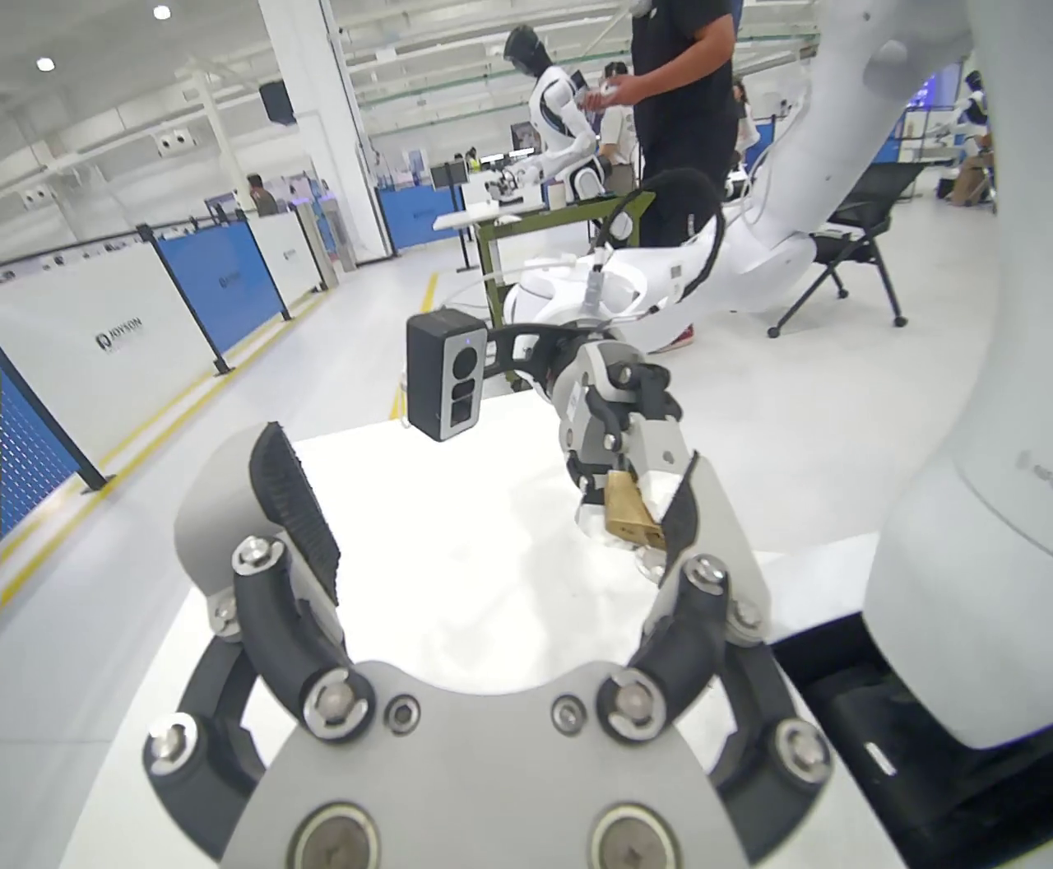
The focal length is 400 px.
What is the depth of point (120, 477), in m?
1.990
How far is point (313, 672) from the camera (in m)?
0.063
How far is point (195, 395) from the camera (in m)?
2.746
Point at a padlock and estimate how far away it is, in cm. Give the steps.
Location: (626, 508)
Edges: (607, 476), (642, 547)
Size in the image = √((642 − 607)² + (547 − 476)²) = 79 px
Real size ≈ 3.4 cm
Depth = focal length × real size / size in the image = 400 × 3.4 / 79 = 17.2 cm
